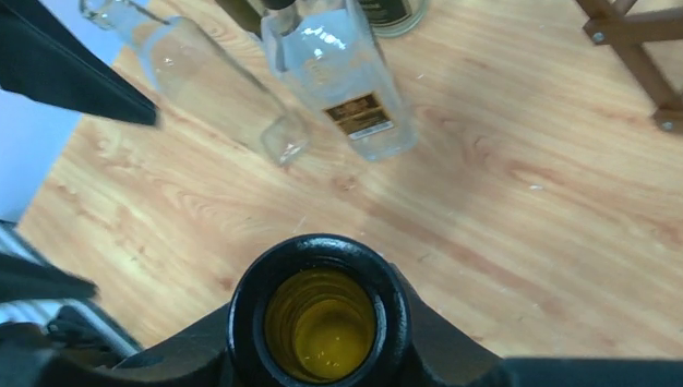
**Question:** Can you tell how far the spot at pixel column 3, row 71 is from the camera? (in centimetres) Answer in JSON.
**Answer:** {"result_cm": 22.3}

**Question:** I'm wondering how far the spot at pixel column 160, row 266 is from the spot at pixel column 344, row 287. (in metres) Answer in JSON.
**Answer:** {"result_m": 0.505}

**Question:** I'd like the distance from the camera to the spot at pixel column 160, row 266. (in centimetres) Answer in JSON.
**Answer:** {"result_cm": 55.2}

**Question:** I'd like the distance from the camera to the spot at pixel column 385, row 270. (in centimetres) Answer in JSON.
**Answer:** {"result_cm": 9.1}

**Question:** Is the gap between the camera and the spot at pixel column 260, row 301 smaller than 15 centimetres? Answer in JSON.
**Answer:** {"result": true}

